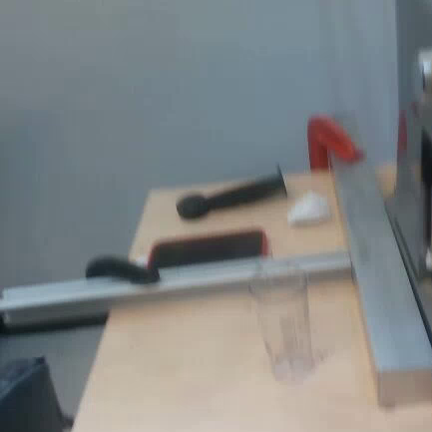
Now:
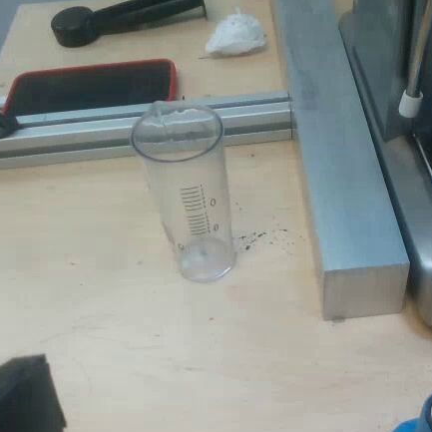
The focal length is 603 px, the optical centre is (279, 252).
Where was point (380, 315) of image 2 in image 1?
[421, 406]
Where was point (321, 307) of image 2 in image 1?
[377, 398]
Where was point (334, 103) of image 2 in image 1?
[382, 257]
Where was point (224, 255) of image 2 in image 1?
[306, 364]
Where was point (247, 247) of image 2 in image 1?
[322, 358]
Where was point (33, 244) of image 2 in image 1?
[172, 358]
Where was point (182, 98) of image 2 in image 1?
[271, 254]
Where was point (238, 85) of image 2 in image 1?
[312, 244]
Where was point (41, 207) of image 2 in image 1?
[175, 332]
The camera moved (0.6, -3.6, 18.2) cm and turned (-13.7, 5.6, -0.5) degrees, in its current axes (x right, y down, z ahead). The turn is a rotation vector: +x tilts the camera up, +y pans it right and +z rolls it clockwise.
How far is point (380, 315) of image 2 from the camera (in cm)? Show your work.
Same point in image 1: (421, 406)
Lens distortion: small
Corrected for the turn = (421, 406) rotated by (13.7, -5.6, 0.5) degrees = (356, 258)
Shift in y = 258 - 315 = -57 px
Pixels from centre = 258 - 252 = 6 px
Depth = (focal length * move down - pixels from centre * move ahead) / shift = (603 * (-3.6) - 6 * 18.2) / (-57) = (-2170.8 - 109.2) / (-57) = -2280 / (-57) = 40.0 cm
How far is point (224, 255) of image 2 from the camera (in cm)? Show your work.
Same point in image 1: (306, 364)
Lens distortion: small
Corrected for the turn = (306, 364) rotated by (13.7, -5.6, 0.5) degrees = (246, 218)
Shift in y = 218 - 255 = -37 px
Pixels from centre = 218 - 252 = -34 px
Depth = (focal length * move down - pixels from centre * move ahead) / shift = (603 * (-3.6) - (-34) * 18.2) / (-37) = (-2170.8 - (-618.8)) / (-37) = -1552 / (-37) = 41.9 cm
